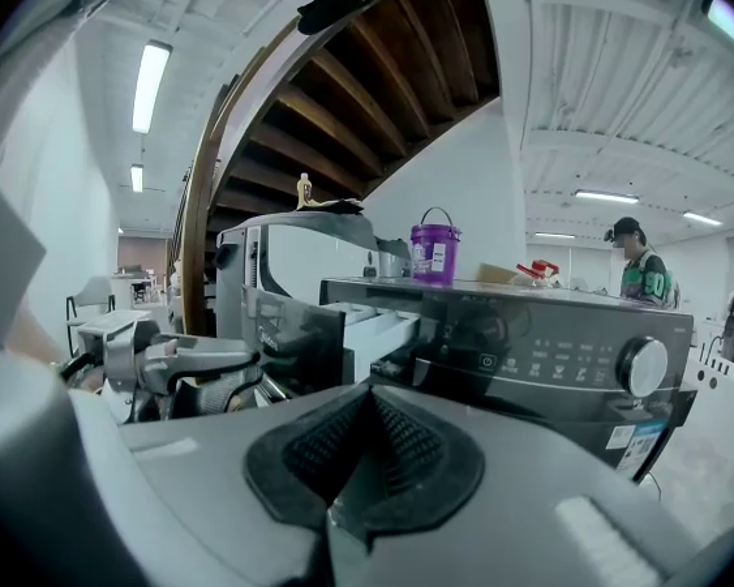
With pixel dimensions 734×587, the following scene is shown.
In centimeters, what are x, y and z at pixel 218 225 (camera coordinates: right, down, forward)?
(-120.4, -54.6, 133.0)

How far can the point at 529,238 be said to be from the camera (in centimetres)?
473.7

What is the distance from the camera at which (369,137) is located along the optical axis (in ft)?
4.277

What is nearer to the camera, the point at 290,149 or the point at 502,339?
the point at 502,339

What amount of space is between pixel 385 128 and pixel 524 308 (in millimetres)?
1608

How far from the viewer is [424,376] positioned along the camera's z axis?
24.2 cm

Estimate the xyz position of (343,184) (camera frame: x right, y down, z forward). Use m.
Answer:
(-0.209, -0.949, 1.578)

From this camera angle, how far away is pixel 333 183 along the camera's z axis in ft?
5.104

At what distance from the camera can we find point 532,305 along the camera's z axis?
0.171m

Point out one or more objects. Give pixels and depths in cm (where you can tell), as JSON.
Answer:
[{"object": "washer", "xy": [539, 339], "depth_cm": 16.7}, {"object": "drawer", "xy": [369, 326]}, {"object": "purple bucket", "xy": [433, 248], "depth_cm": 56.7}]

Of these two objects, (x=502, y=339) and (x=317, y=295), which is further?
(x=317, y=295)

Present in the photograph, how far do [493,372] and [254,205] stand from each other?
1.789 meters

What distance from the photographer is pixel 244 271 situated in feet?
2.125

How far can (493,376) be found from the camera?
0.637 feet

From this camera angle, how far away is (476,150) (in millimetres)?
1307

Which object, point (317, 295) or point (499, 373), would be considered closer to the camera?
point (499, 373)

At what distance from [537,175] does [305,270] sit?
3740mm

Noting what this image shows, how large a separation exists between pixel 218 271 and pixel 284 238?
1.364 feet
